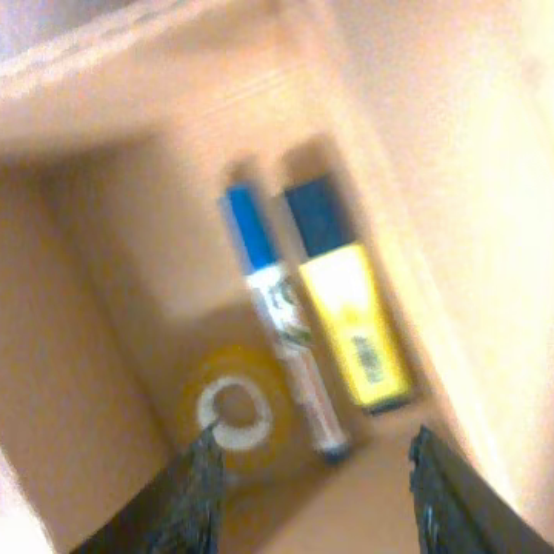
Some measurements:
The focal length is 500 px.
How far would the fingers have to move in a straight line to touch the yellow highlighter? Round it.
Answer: About 0.13 m
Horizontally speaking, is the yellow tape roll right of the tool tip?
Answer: No
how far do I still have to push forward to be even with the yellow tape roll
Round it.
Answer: About 0.12 m
